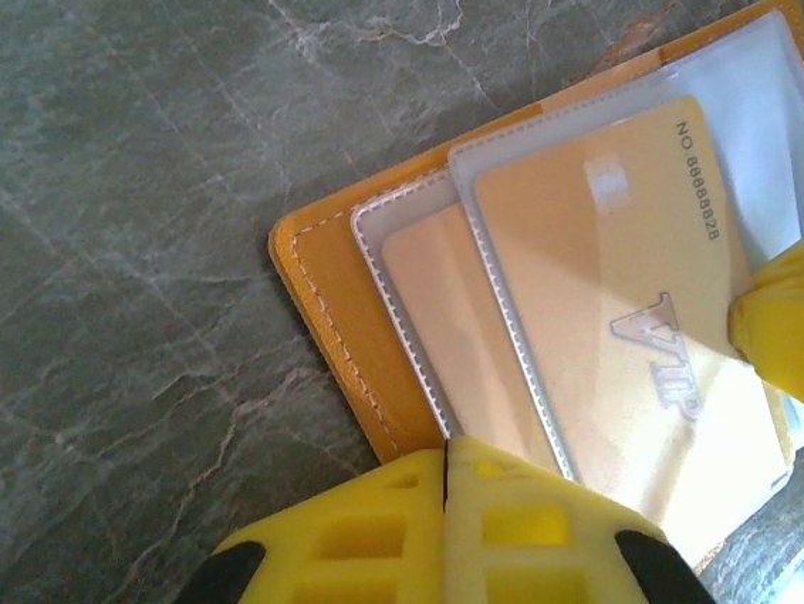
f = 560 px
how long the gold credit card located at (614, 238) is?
3.7in
